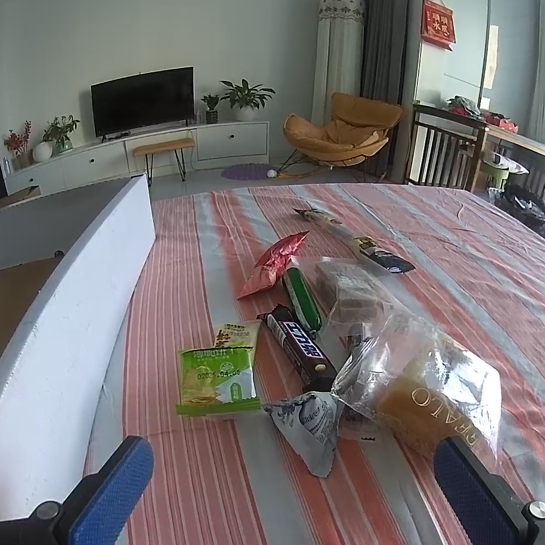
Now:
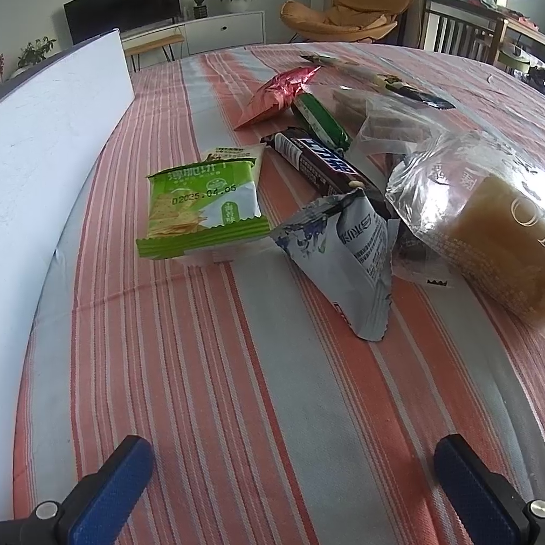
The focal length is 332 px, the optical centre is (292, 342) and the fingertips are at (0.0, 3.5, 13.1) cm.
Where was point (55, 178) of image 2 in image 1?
[103, 328]
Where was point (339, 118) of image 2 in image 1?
[317, 292]
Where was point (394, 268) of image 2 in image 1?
[339, 430]
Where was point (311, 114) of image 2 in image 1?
[295, 295]
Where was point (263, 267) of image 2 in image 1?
[256, 425]
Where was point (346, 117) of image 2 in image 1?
[323, 292]
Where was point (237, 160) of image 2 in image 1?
[241, 348]
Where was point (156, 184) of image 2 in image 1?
[184, 359]
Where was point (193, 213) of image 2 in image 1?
[212, 389]
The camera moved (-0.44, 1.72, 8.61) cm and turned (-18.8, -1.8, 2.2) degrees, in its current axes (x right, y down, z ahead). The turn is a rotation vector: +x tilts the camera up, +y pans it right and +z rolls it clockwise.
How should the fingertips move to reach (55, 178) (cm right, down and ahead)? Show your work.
Match in image 1: (103, 328)
Lens distortion: too large to triangulate
Depth by eye ≈ 15.1 cm
Right of the camera ≈ -15.0 cm
Down from the camera ≈ -10.4 cm
Offset = (right, down, depth) - fingertips = (-15.0, -10.4, 15.1) - (0.0, 3.5, 13.1) = (-15.0, -13.9, 2.0) cm
Between the fingers? no
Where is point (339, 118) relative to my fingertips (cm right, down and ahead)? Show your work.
Match in image 1: (317, 292)
Lens distortion: too large to triangulate
Depth by eye ≈ 22.2 cm
Right of the camera ≈ 3.8 cm
Down from the camera ≈ -18.1 cm
Offset = (right, down, depth) - fingertips = (3.8, -18.1, 22.2) - (0.0, 3.5, 13.1) = (3.8, -21.6, 9.1) cm
Between the fingers? no
